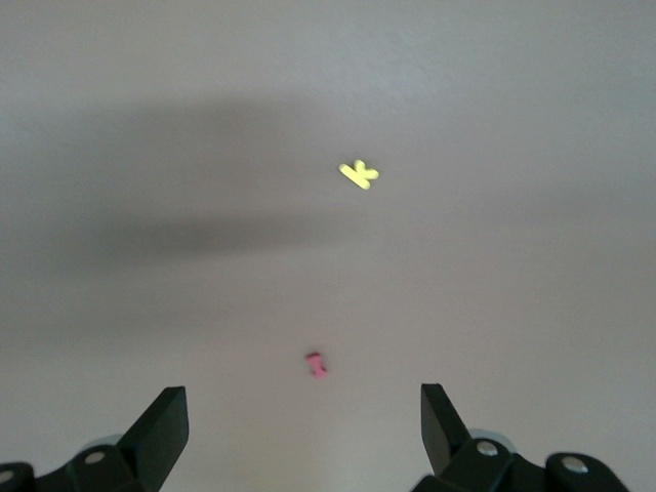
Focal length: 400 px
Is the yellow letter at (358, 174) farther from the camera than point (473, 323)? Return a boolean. false
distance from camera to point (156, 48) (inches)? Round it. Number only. 14
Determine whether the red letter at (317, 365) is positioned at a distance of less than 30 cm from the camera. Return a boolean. false
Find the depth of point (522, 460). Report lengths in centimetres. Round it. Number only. 11
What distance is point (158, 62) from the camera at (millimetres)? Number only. 354
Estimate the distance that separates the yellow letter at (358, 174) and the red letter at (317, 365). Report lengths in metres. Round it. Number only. 0.23
